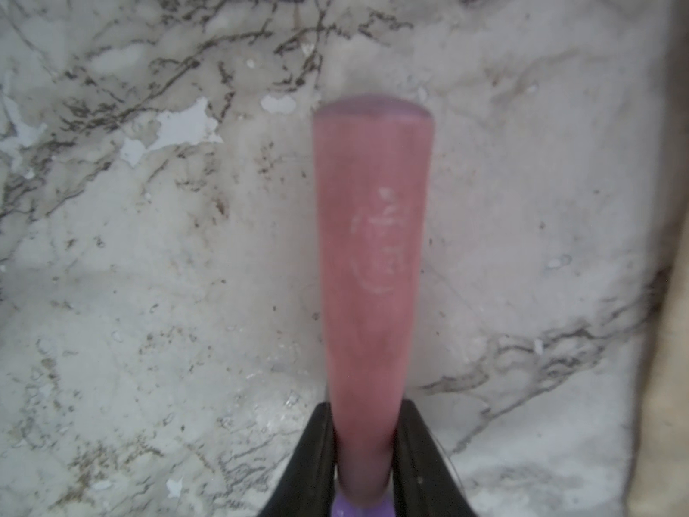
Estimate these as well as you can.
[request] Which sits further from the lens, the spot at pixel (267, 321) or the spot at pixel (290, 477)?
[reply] Between the spot at pixel (290, 477) and the spot at pixel (267, 321), the more distant from the lens is the spot at pixel (267, 321).
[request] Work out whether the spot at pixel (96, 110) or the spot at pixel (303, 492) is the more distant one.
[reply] Seen from the camera, of the spot at pixel (96, 110) and the spot at pixel (303, 492) the further one is the spot at pixel (96, 110).
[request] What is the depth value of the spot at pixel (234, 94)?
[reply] From the lens, the spot at pixel (234, 94) is about 3.4 inches away.
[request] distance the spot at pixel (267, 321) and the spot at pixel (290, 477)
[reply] The estimated distance from the spot at pixel (290, 477) to the spot at pixel (267, 321) is 1.7 inches.
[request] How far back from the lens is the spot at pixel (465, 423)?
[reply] Judging by eye, the spot at pixel (465, 423) is 3.8 inches from the camera.
